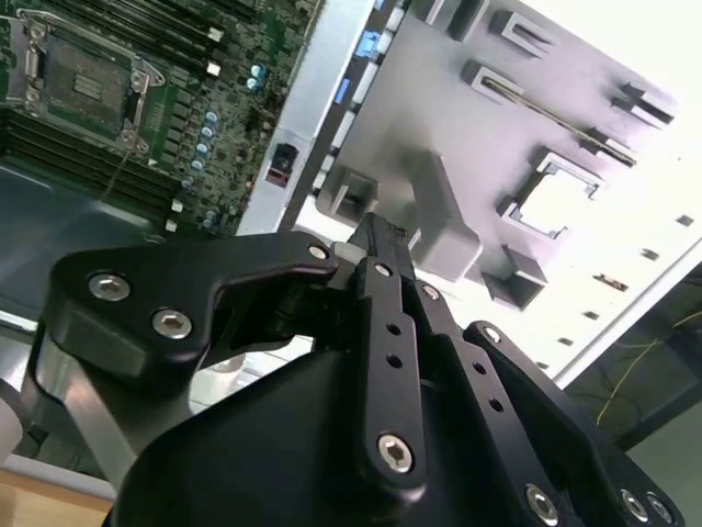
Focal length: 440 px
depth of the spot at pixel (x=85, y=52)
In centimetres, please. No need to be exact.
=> Approximately 31 cm.
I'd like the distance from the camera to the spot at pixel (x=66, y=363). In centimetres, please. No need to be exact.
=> Approximately 7 cm.
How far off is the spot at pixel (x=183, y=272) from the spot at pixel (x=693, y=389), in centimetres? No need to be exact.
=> Approximately 204 cm.
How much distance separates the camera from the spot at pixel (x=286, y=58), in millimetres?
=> Approximately 307 mm.
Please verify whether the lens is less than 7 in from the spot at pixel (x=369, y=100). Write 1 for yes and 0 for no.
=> 0
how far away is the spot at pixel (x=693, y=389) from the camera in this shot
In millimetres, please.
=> Approximately 1585 mm.
